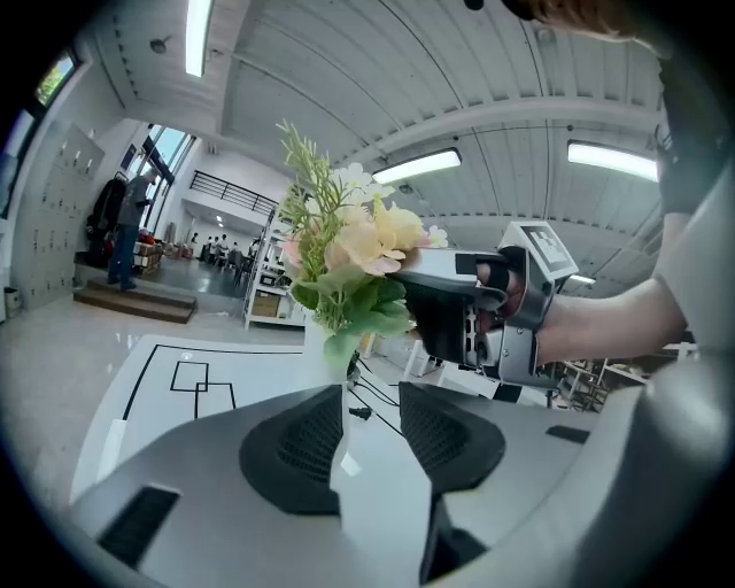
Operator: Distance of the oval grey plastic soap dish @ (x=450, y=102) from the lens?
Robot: can't see any oval grey plastic soap dish
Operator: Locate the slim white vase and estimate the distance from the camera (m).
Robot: (x=325, y=354), 0.14 m
